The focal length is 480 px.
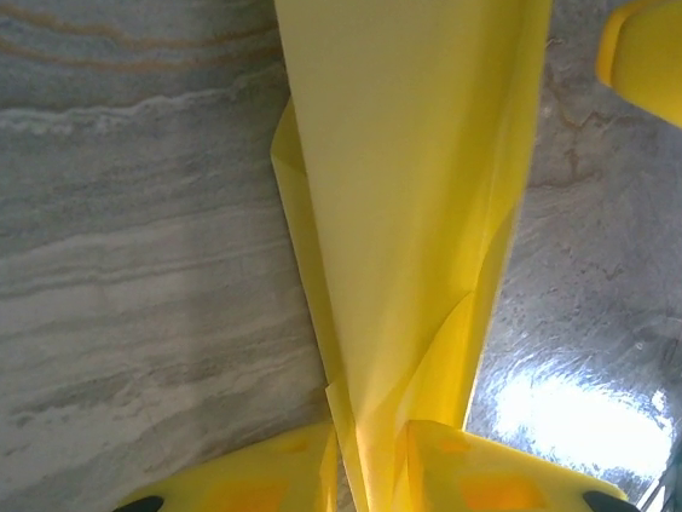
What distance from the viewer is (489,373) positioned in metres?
0.127

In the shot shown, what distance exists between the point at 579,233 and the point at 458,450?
0.094 meters

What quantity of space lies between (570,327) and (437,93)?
0.095 m

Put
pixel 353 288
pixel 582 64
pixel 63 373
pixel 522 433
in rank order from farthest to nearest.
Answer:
pixel 522 433 → pixel 582 64 → pixel 353 288 → pixel 63 373

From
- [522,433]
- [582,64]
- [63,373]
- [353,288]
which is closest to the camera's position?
[63,373]

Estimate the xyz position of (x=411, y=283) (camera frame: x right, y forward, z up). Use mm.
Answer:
(15, 101, -6)

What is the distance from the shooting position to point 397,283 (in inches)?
3.89

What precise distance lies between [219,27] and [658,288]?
7.74 inches

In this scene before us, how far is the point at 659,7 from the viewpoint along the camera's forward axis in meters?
0.084

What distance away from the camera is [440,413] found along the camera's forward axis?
0.115 meters

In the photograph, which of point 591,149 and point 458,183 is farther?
point 591,149

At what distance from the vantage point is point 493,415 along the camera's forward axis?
0.133m

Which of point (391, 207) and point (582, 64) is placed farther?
point (582, 64)

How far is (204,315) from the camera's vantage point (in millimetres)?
76

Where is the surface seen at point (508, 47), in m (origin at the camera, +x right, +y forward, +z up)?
(0.038, 0.106, 0.047)

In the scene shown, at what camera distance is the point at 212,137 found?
2.80 inches

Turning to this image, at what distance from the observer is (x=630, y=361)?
0.187m

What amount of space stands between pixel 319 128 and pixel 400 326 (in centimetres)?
4.5

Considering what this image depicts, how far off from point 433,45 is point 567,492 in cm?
7.9

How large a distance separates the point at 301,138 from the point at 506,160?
0.058m

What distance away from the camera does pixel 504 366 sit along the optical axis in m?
0.131

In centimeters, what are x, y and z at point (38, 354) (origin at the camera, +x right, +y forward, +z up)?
(-4.0, 6.3, -1.3)

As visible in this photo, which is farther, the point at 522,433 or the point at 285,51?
the point at 522,433
